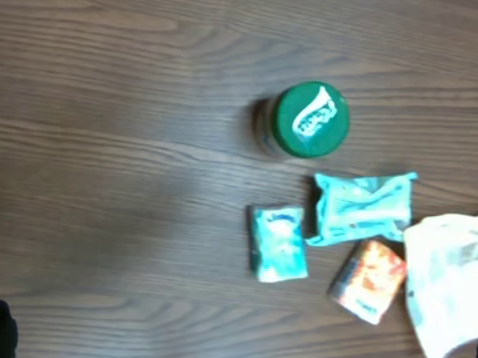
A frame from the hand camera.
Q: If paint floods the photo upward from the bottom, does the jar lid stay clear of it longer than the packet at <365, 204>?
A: yes
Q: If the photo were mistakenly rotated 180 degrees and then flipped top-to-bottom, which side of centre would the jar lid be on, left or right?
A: left
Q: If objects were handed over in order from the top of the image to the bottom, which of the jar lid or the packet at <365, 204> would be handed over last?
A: the packet
